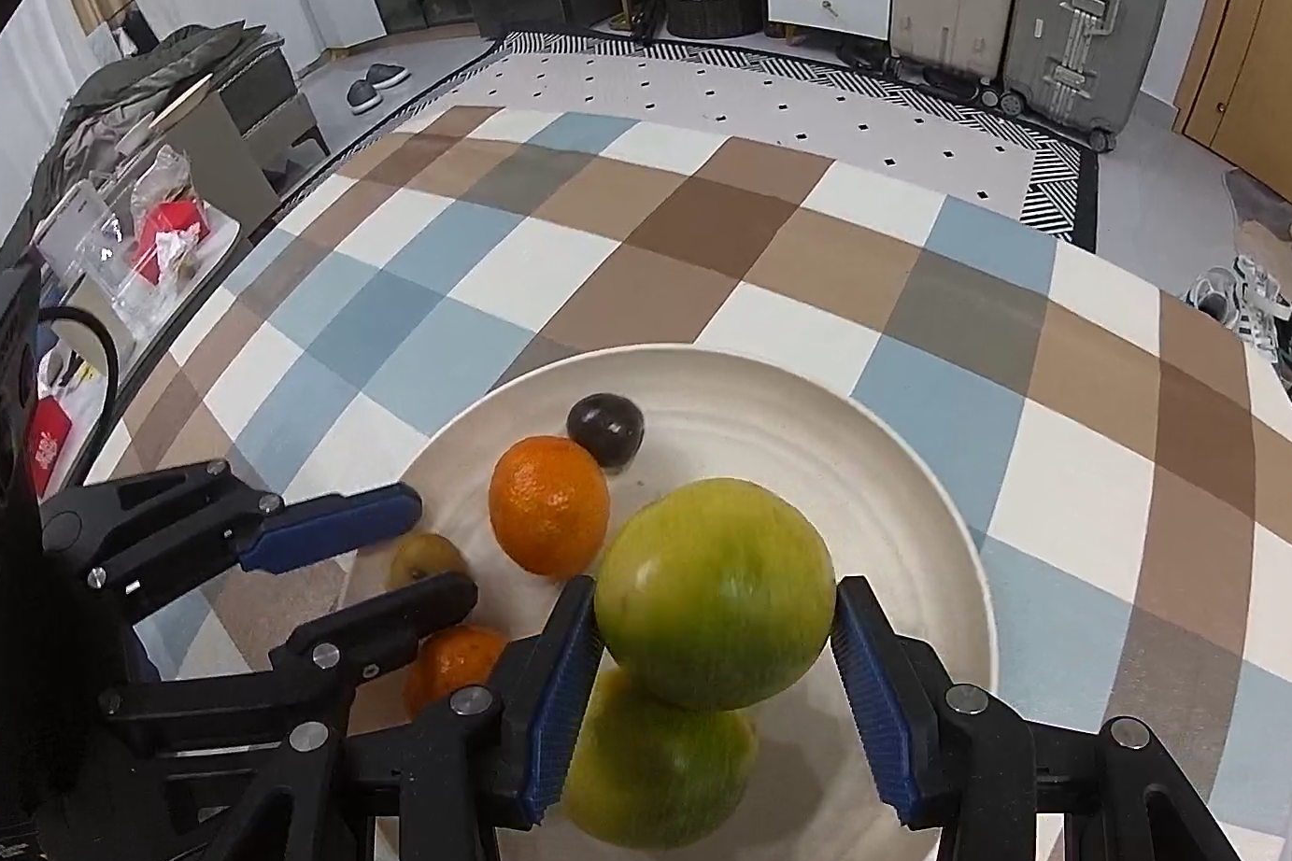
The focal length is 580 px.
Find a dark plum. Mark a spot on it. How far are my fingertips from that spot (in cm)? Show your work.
Where the fingertips would meet: at (721, 608), depth ≈ 12.9 cm
Dark plum: at (606, 429), depth ≈ 20.4 cm
Ahead = object depth - fingertip depth = 20.4 - 12.9 = 7.5 cm
Right of the fingertips ≈ -4.1 cm
Down from the fingertips ≈ -4.4 cm
Distance = sqrt(ahead^2 + right^2 + down^2) = sqrt(7.5^2 + (-4.1)^2 + (-4.4)^2) = 9.6 cm
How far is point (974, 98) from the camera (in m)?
1.352
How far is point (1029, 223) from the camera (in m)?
1.091
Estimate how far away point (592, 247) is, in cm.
30.6
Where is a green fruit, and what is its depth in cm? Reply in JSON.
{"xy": [716, 592], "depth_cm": 10.3}
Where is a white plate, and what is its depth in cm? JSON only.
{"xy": [887, 459], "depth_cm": 19.9}
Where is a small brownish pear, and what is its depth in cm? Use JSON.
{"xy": [424, 557], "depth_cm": 18.0}
